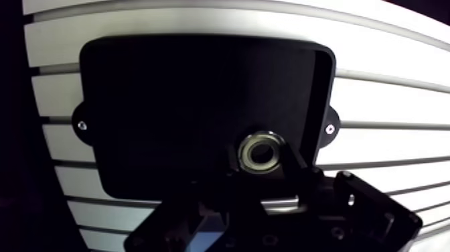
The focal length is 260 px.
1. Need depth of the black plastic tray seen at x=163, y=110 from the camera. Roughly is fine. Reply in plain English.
Along the camera's viewing axis, the black plastic tray seen at x=163, y=110 is 20 cm out.
